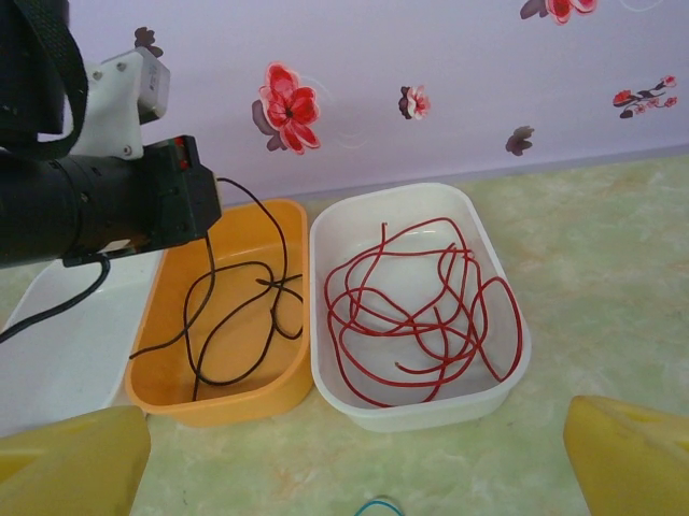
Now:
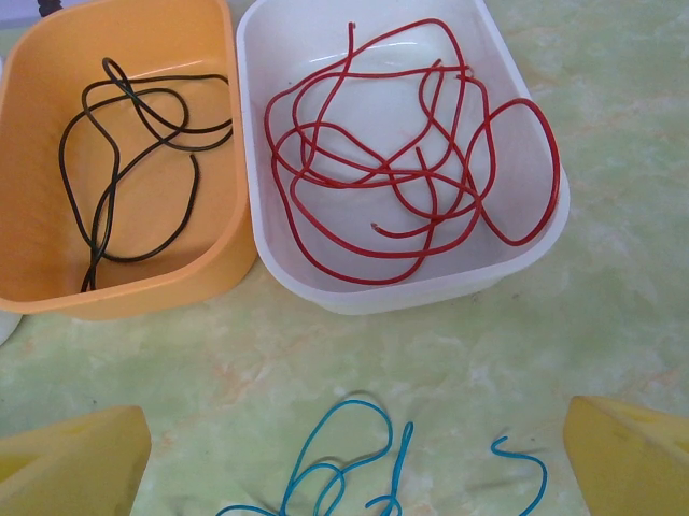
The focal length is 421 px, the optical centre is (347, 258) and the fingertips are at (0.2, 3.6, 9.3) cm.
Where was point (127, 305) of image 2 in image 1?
[220, 414]
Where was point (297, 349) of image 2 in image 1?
[338, 459]
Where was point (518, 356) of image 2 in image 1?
[511, 474]
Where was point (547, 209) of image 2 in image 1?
[515, 354]
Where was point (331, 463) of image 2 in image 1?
out of view
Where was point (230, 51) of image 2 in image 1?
[306, 243]
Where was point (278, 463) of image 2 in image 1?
out of view
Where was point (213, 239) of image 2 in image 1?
[282, 370]
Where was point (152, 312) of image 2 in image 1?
[233, 423]
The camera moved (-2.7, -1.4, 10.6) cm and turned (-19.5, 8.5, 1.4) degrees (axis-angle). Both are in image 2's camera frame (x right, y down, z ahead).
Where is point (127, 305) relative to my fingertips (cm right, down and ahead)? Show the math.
In image 1: (220, 414)
Lens distortion: small
Without the rotation = (220, 414) rotated by (19.5, -8.5, -1.4) degrees = (161, 272)
Parallax in x = 161 - 127 = 34 px
Pixels from centre = 161 - 347 = -186 px
Depth = (focal length * move right - pixels from centre * move ahead) / parallax = (421 * (-2.7) - (-186) * 10.6) / 34 = (-1136.7 - (-1971.6)) / 34 = 834.9 / 34 = 24.6 cm
Right of the camera: about -13.0 cm
Down from the camera: about 2.8 cm
Offset = (right, down, depth) - fingertips = (-13.0, 2.8, 24.6) - (0.2, 3.6, 9.3) = (-13.2, -0.8, 15.3) cm
Is that point where the fingertips would close? no
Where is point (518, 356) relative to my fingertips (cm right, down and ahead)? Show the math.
In image 1: (511, 474)
Lens distortion: small
Without the rotation = (511, 474) rotated by (19.5, -8.5, -1.4) degrees = (433, 307)
Parallax in x = 433 - 518 = -85 px
Pixels from centre = 433 - 347 = 86 px
Depth = (focal length * move right - pixels from centre * move ahead) / parallax = (421 * (-2.7) - 86 * 10.6) / (-85) = (-1136.7 - 911.6) / (-85) = -2048.3 / (-85) = 24.1 cm
Right of the camera = (x - centre x) * depth / focal length = (518 - 347) * 24.1 / 421 = 9.8 cm
Down from the camera = (y - centre y) * depth / focal length = (356 - 258) * 24.1 / 421 = 5.6 cm
Offset = (right, down, depth) - fingertips = (9.8, 5.6, 24.1) - (0.2, 3.6, 9.3) = (9.6, 2.0, 14.8) cm
Is that point where the fingertips would close? no
